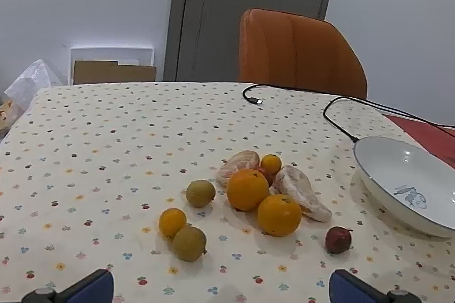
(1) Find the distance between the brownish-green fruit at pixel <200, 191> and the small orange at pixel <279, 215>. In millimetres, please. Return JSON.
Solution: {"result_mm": 75}
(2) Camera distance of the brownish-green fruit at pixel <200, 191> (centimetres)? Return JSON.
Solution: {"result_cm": 30.0}
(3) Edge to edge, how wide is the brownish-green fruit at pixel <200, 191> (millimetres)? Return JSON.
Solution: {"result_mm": 27}
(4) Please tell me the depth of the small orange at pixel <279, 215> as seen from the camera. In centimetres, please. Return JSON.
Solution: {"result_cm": 28.1}
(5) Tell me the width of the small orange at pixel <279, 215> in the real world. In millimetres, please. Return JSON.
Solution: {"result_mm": 40}
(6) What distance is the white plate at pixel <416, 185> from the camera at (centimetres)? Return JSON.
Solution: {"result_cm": 40.8}
